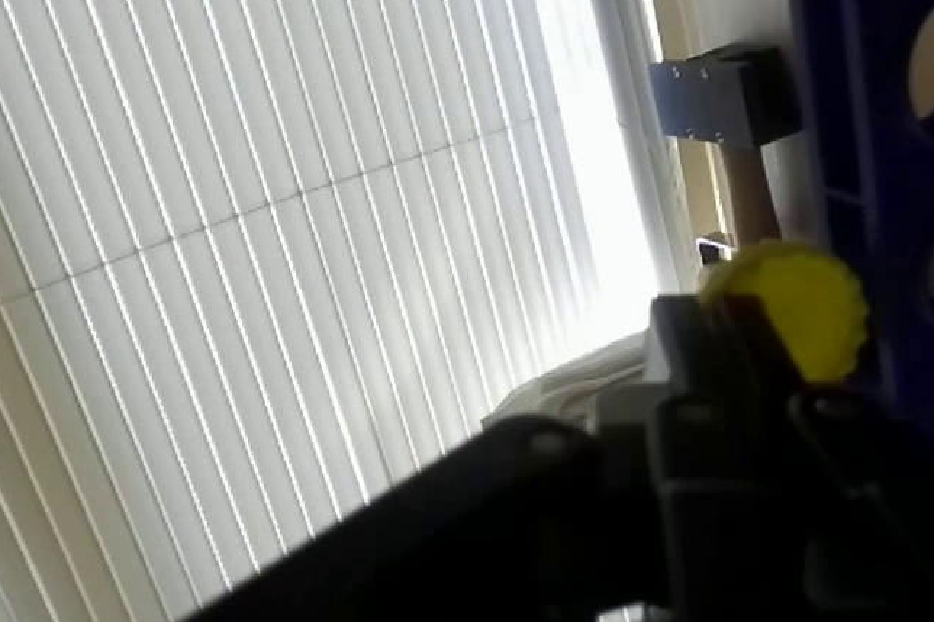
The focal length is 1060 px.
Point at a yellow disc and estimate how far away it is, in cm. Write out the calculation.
Pixel: (801, 282)
Endpoints: (737, 254), (860, 348)
Size in pixels = √((860 - 737)² + (348 - 254)²) = 155 px
Real size ≈ 2.6 cm
Distance from the camera = focal length × real size / size in pixels = 1060 × 2.6 / 155 = 17.8 cm
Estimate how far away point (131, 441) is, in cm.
67.2
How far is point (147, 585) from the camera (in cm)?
69.7
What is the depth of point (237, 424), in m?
0.696
